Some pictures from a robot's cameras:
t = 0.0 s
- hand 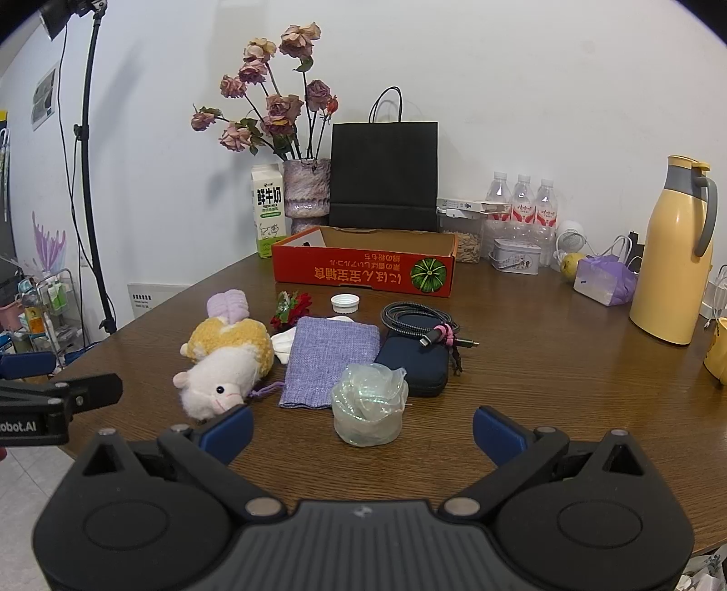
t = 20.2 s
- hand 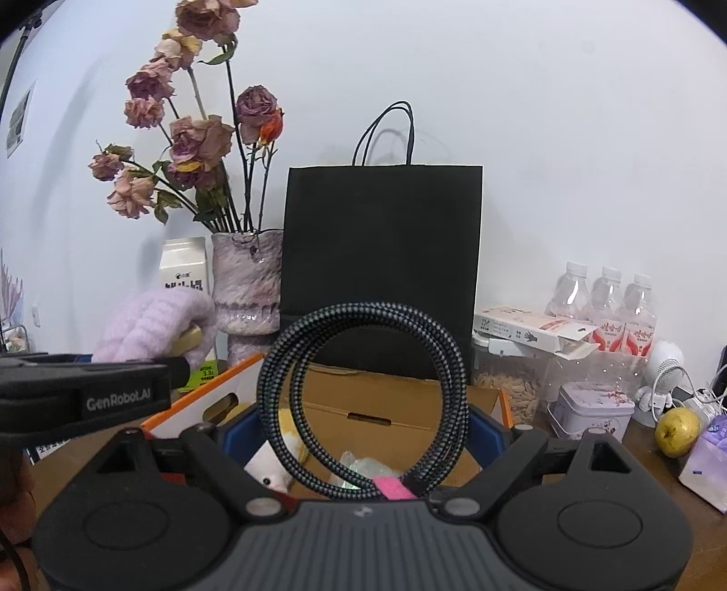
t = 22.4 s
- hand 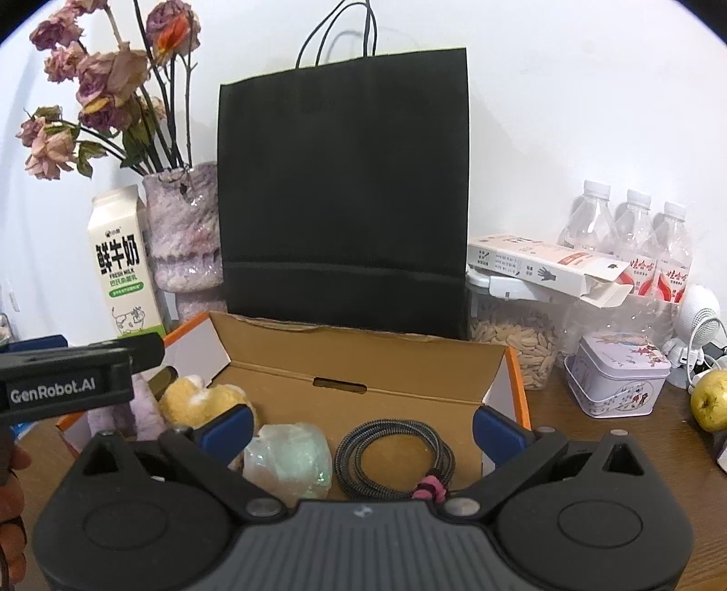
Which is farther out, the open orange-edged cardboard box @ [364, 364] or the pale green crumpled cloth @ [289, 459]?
open orange-edged cardboard box
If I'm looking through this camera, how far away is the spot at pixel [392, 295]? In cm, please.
30.5
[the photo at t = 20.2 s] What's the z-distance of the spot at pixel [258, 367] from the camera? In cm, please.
44.3
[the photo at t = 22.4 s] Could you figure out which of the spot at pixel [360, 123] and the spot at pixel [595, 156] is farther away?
spot at pixel [595, 156]
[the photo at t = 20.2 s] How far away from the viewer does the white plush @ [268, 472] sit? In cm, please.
26.3
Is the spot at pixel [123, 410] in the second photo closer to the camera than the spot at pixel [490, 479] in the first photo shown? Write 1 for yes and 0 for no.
0
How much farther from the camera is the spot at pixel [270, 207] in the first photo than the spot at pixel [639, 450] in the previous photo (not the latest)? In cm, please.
43.2
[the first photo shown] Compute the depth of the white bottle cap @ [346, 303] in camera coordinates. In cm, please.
48.3
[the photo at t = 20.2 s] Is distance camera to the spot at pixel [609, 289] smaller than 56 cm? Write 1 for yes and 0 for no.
1
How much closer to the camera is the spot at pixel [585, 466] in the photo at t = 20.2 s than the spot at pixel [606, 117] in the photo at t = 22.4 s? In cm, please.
19.5
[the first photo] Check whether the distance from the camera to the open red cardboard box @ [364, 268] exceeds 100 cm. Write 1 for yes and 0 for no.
0
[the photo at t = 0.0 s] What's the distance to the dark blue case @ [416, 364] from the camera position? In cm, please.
31.8
